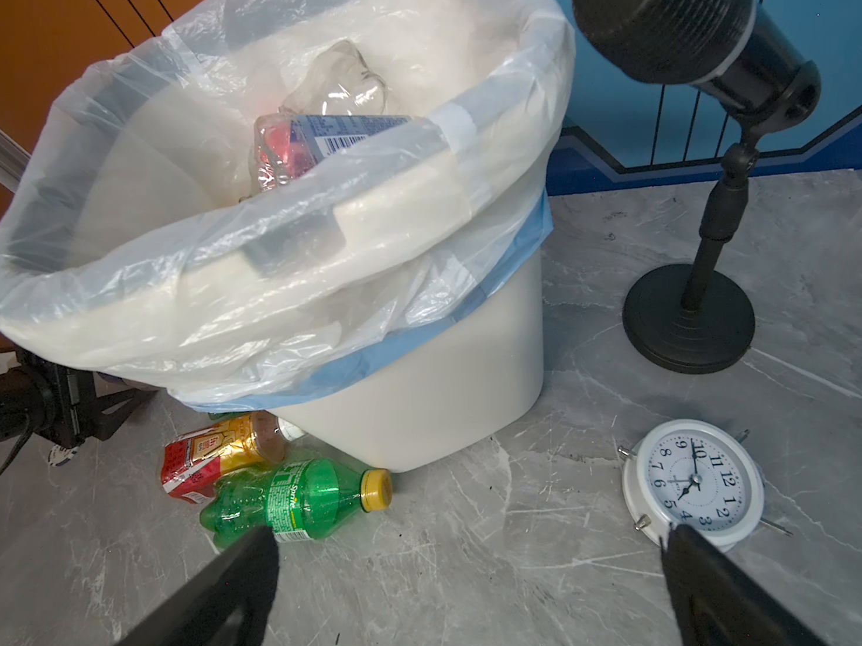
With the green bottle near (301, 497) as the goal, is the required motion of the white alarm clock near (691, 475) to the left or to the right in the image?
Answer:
left
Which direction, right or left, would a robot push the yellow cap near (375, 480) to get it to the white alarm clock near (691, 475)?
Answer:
right
